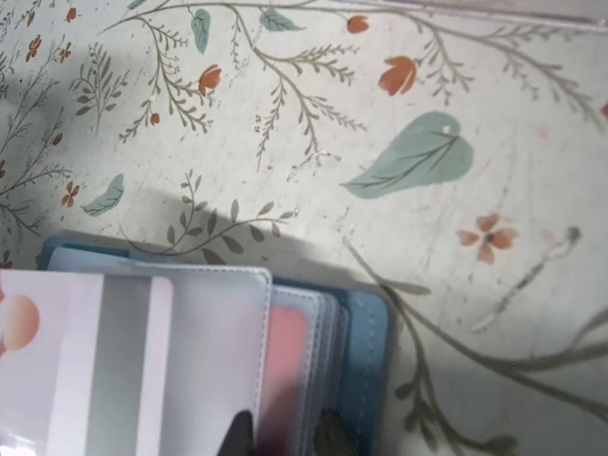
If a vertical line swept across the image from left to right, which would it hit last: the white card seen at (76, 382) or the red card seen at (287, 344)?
the red card
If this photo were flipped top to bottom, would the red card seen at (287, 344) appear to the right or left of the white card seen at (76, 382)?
right
